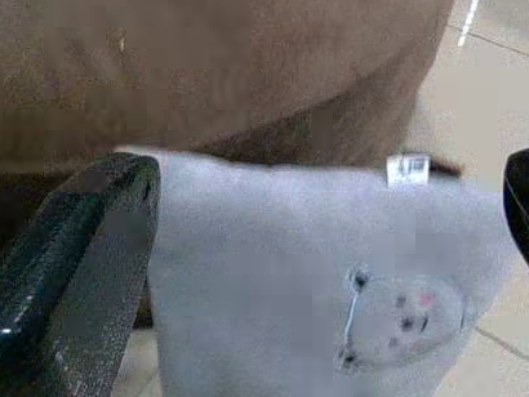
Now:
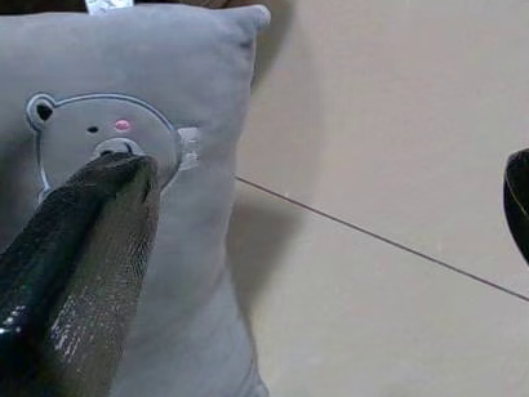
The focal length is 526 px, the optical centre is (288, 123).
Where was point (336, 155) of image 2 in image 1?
hidden
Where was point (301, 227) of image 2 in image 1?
hidden
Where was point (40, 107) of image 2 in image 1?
[357, 276]
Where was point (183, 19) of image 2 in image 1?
[479, 202]
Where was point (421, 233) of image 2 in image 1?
out of view
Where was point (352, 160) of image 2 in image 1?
hidden
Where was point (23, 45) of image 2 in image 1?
[345, 216]
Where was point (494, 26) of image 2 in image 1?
out of view
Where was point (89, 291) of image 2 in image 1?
on the gripper
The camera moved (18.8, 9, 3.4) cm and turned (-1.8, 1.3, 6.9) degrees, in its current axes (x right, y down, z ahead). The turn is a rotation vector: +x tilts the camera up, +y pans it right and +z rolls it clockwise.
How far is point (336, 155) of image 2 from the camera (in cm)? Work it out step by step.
Match in image 1: hidden, so can't triangulate
Depth ≈ 69.2 cm
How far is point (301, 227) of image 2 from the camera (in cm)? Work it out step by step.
Match in image 1: hidden, so can't triangulate
Depth ≈ 62.6 cm
